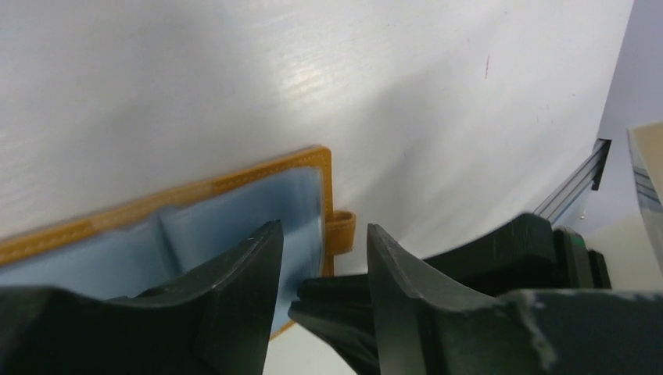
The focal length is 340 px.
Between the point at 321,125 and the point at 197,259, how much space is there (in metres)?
0.083

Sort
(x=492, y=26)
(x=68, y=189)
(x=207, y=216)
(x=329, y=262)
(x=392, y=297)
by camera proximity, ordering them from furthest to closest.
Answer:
1. (x=492, y=26)
2. (x=329, y=262)
3. (x=207, y=216)
4. (x=68, y=189)
5. (x=392, y=297)

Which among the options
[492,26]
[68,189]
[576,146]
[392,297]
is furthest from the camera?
[576,146]

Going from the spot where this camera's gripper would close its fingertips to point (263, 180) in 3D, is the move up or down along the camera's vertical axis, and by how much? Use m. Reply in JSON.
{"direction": "up", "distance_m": 0.021}

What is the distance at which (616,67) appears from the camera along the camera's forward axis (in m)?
0.452

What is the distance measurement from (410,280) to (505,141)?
263 mm

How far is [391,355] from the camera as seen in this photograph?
0.087 metres

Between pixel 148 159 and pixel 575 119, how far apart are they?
1.485ft

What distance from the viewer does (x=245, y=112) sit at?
139 millimetres

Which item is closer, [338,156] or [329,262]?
[338,156]

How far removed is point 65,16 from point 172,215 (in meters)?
0.070

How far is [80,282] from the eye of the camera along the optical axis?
118mm

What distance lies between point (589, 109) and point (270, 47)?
44.6cm

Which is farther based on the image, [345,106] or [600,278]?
[345,106]

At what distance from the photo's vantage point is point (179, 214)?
13.2 cm

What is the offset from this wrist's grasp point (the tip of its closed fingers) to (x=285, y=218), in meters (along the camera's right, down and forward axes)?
(-0.020, -0.004, 0.015)

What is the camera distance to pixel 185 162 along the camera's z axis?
0.130 metres

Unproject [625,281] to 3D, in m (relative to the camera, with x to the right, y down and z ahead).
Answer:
(0.097, 0.030, 0.113)

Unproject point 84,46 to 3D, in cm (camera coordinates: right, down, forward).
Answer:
(-7.5, -4.3, 9.9)

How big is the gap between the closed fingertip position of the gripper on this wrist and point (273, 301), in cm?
3.8

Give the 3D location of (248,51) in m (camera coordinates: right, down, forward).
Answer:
(-0.034, -0.054, 0.130)

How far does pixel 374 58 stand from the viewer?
17.2cm

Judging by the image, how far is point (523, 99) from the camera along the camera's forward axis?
29.4 cm

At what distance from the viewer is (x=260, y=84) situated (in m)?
0.139

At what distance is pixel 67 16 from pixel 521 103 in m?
0.311

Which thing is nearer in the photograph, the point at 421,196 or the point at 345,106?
the point at 345,106

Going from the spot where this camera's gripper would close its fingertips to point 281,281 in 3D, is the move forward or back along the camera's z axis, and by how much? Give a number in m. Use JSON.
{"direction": "forward", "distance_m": 0.022}
